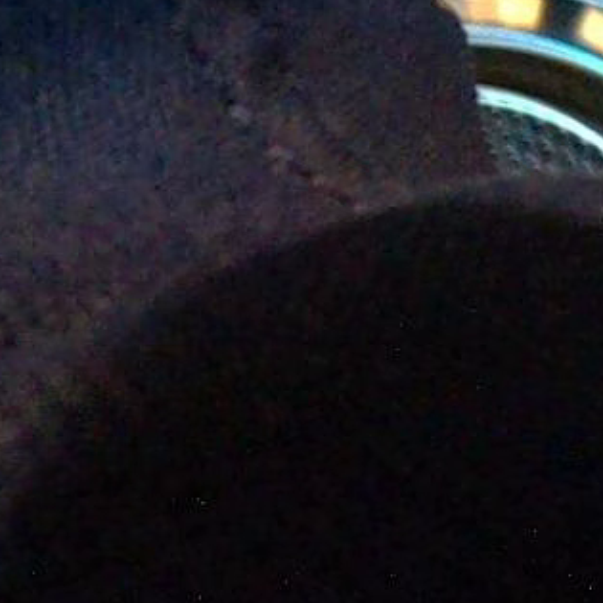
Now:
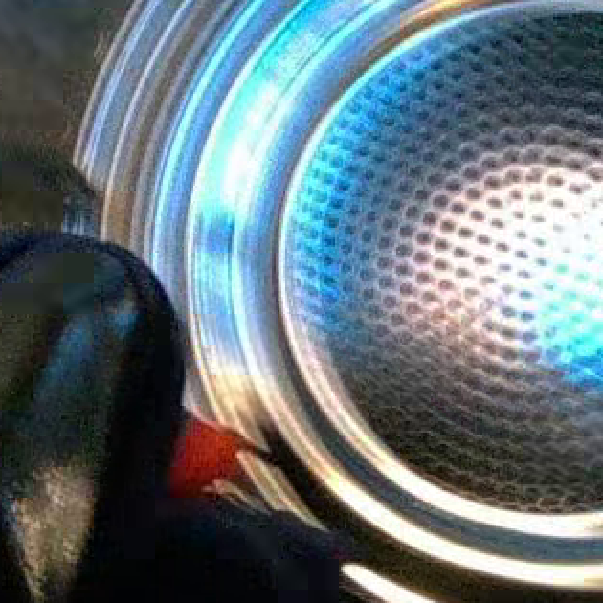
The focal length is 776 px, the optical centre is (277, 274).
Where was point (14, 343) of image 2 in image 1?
on the gripper
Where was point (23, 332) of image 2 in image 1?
on the gripper
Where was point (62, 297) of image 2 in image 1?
on the gripper
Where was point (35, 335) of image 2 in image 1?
on the gripper
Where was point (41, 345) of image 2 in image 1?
on the gripper
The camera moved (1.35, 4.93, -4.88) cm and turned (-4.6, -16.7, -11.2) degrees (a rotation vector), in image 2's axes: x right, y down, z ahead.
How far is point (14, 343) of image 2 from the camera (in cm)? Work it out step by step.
In image 1: it moves with the camera, so can't triangulate
Estimated depth ≈ 6.7 cm
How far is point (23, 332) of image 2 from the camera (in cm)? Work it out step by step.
In image 1: it moves with the camera, so can't triangulate
Estimated depth ≈ 6.8 cm
